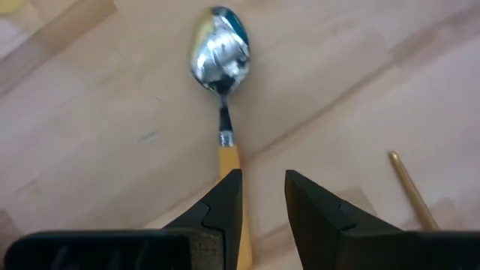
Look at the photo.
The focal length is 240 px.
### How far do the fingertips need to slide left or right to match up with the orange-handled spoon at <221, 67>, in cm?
left by 2.4 cm

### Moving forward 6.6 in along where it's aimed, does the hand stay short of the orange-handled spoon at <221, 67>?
no

